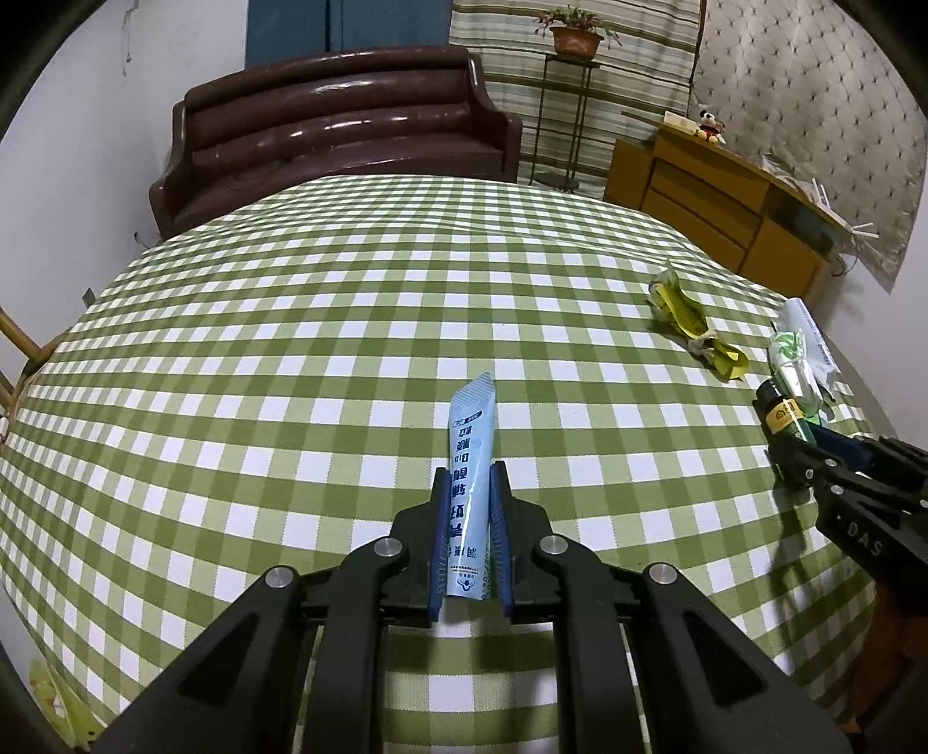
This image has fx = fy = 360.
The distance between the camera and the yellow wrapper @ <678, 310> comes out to 0.19 m.
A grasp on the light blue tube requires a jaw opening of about 0.01 m.
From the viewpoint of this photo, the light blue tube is 0.13 m away.
